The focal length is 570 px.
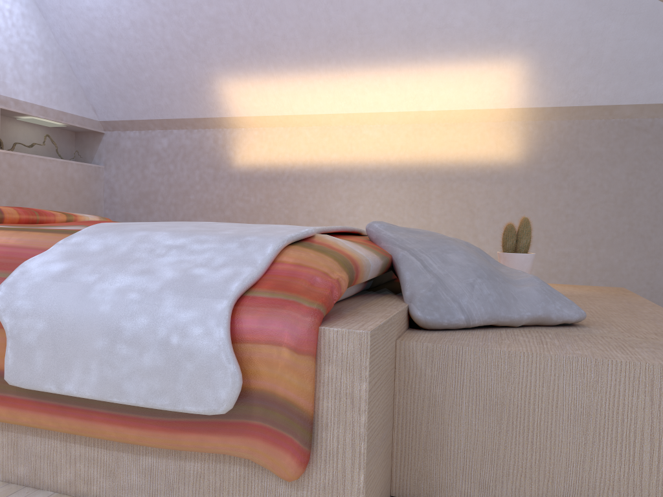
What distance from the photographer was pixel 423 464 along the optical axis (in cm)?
109

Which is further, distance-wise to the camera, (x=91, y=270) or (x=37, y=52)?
(x=37, y=52)

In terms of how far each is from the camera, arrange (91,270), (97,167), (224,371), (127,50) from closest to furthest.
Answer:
(224,371)
(91,270)
(127,50)
(97,167)

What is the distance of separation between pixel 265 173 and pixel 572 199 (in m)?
2.14

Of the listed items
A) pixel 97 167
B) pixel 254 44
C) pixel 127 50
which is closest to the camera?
pixel 254 44

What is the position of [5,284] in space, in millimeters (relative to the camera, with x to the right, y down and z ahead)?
(-602, 66, 1060)

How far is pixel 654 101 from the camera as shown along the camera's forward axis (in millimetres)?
3442

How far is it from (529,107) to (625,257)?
1122mm

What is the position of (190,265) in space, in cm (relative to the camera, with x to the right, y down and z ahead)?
(-26, 3, 104)

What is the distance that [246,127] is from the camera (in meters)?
4.34

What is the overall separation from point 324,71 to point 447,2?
0.92 meters

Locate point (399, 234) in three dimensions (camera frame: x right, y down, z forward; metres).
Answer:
(0.18, -0.04, 1.51)

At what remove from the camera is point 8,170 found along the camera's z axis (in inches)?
151

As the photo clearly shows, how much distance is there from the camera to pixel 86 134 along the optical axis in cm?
478

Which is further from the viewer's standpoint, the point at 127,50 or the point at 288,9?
the point at 127,50

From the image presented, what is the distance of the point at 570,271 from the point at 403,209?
1159mm

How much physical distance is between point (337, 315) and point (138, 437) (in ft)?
1.32

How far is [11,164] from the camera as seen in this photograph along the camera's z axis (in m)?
3.86

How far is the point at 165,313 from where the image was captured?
94cm

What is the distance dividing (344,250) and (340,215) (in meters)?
2.97

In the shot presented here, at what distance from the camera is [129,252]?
1.10 metres

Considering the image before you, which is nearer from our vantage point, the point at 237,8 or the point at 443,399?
the point at 443,399

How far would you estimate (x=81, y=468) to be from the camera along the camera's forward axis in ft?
3.49
